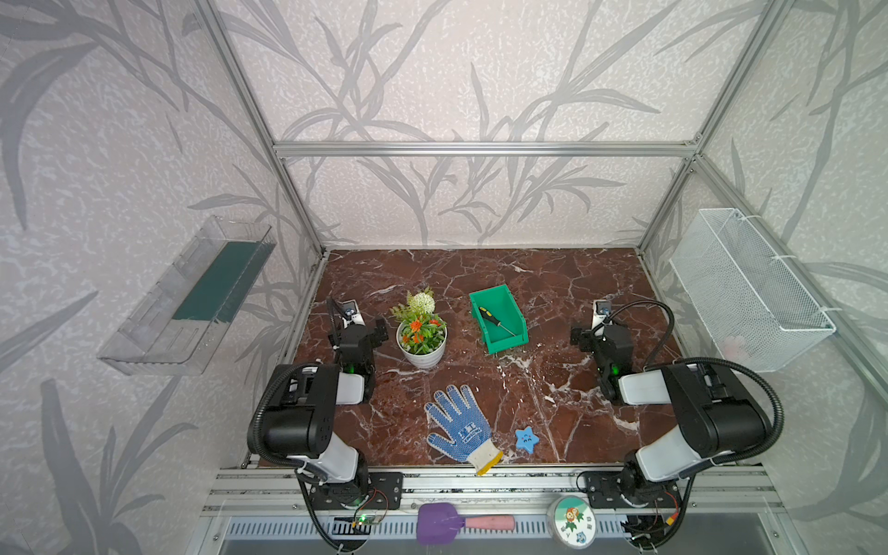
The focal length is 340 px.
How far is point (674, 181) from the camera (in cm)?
105.2
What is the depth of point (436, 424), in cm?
84.5
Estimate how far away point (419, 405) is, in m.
0.879
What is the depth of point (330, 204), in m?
1.128
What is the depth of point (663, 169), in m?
1.043
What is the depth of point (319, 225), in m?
1.186
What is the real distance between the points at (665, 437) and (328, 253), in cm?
113.6
